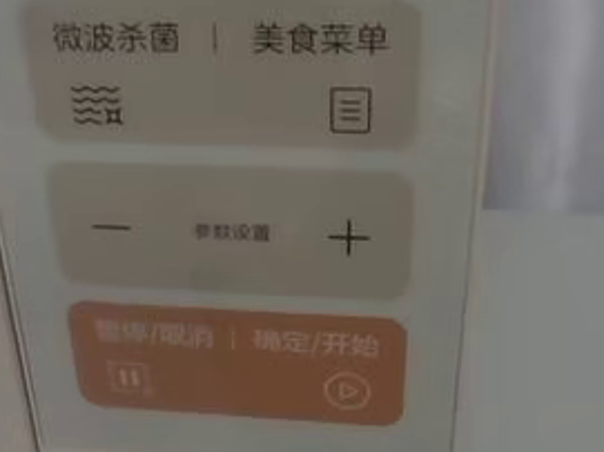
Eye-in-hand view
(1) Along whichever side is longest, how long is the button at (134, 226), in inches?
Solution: 2.3 inches
